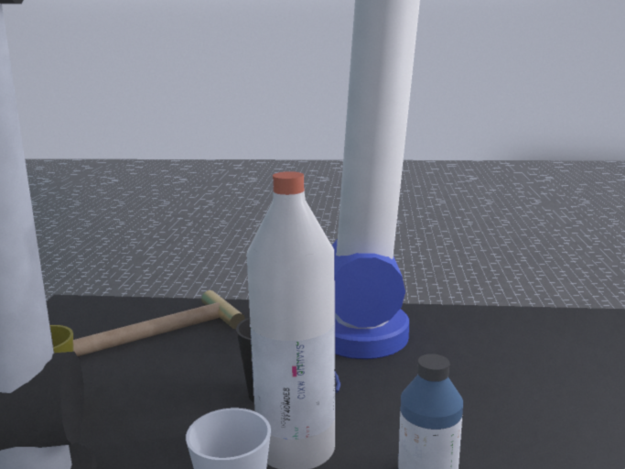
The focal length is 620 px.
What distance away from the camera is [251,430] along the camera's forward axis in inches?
24.31

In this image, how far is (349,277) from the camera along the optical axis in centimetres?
84.7

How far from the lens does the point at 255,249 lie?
603mm

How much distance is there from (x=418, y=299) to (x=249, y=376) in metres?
1.836

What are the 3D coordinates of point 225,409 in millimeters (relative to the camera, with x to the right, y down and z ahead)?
(-87, 176, 619)

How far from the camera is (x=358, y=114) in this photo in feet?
2.650

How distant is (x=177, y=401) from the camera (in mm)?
784

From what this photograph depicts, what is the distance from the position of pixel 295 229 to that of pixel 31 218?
0.770 feet

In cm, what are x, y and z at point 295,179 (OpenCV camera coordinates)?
(-1.6, -5.2, 58.9)

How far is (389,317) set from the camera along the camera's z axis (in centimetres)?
86.8

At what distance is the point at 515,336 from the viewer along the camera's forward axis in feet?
3.072

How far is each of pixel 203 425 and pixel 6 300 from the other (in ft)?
0.713

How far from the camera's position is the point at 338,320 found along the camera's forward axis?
0.913 m

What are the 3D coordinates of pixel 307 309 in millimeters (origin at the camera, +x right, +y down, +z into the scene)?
(-4, 72, 601)

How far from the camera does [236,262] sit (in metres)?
2.968

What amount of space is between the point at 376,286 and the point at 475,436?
23.7 centimetres

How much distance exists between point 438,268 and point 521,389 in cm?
207.4
